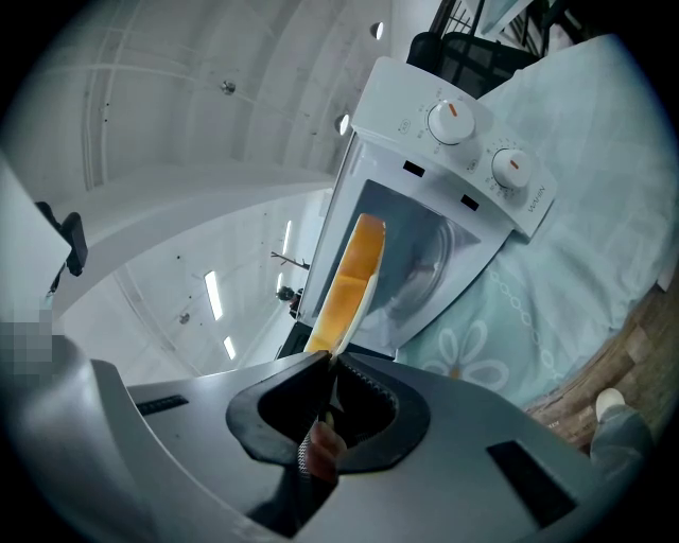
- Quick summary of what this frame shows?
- A wrist-camera view of a gripper holding a yellow-orange piece with a pale edge in front of a white microwave on a table with a light blue-green floral cloth, tilted in the frame.
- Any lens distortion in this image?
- Yes, there's strong fisheye distortion, with dark corners around the frame.
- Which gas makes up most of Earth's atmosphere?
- Nitrogen makes up most of it, at about 78 percent.
- How much is the distance from the microwave located at (451, 147) to point (410, 370)? Reply in plain English.
- The segment joining the microwave located at (451, 147) and point (410, 370) has a length of 0.18m.
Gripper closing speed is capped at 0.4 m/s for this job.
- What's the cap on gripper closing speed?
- The gripper closing speed is capped at 0.4 m/s.
- Depth order question: does point (212, 328) come after point (412, 355) going away from the camera? True or false?
- True
- Estimate depth: the microwave located at (451, 147). Reply in plain English.
- Looking through the camera, the microwave located at (451, 147) is about 0.10m away.
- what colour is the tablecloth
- It's a pale blue-green with a white flower pattern.
